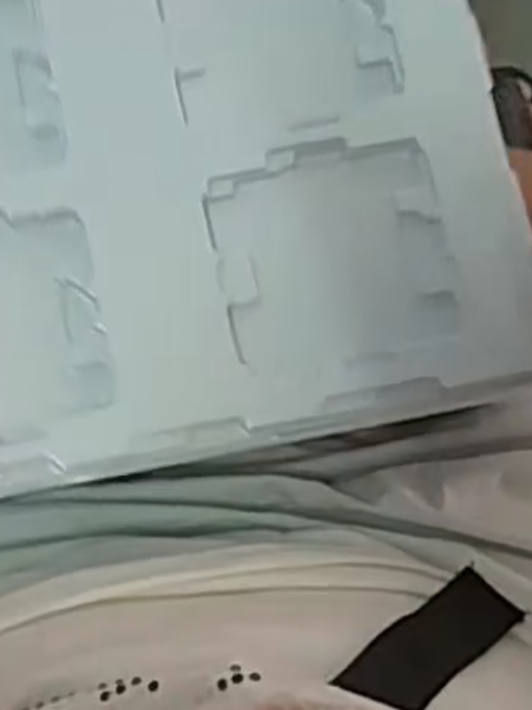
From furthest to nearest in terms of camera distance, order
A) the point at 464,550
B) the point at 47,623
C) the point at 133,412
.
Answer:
the point at 464,550, the point at 133,412, the point at 47,623

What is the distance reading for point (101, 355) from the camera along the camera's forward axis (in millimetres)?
360

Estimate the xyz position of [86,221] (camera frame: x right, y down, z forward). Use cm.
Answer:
(-7.2, -5.3, 36.6)

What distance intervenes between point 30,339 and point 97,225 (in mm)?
52

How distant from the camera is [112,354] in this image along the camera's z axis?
36.0 centimetres

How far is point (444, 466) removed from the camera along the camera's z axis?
0.441 metres

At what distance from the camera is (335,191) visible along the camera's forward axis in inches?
15.15

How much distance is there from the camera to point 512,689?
0.321 metres

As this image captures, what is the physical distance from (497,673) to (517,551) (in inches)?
3.82

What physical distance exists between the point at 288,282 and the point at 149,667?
161mm

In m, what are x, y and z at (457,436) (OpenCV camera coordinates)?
(0.089, 0.038, 0.460)

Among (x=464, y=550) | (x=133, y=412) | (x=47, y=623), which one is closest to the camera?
(x=47, y=623)

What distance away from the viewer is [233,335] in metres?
0.367

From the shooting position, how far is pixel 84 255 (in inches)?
14.35

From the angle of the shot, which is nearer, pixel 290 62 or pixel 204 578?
pixel 204 578

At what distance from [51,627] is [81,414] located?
0.080 meters

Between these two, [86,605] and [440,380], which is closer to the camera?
[86,605]

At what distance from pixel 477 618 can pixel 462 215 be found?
153mm

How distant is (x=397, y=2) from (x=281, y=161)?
8.3 cm

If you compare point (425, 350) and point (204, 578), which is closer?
point (204, 578)

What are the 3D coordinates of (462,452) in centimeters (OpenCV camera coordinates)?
(8.9, 4.5, 45.0)

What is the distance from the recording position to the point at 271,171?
378mm

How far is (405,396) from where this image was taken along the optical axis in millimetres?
378
